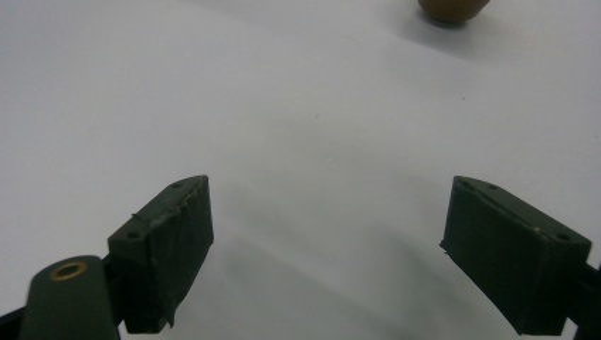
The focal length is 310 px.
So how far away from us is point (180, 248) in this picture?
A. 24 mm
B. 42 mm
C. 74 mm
C.
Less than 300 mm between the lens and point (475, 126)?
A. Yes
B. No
A.
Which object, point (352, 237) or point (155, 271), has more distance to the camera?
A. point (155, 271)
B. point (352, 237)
B.
